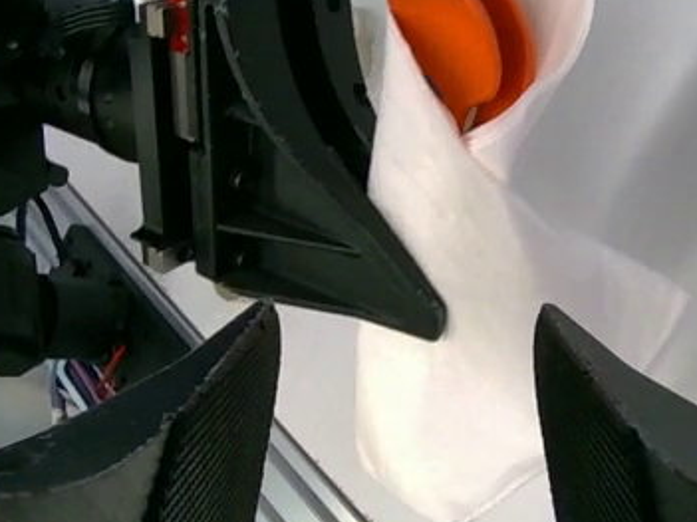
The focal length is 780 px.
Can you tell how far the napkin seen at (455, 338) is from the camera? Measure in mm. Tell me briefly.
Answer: 251 millimetres, roughly.
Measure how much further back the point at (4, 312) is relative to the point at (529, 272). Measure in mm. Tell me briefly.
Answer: About 290 millimetres.
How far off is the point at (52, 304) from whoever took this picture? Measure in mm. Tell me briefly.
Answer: About 567 millimetres.
